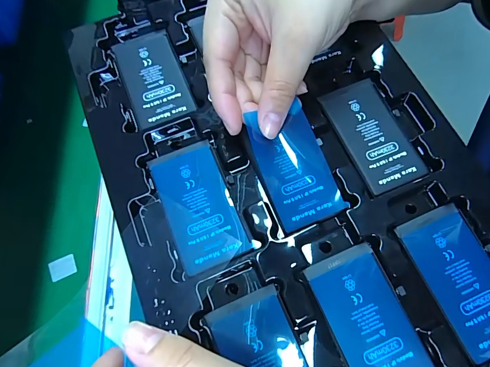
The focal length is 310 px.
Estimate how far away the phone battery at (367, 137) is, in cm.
21.7
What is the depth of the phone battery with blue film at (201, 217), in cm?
20.0
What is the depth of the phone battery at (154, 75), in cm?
23.3
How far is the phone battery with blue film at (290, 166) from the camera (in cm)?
20.0
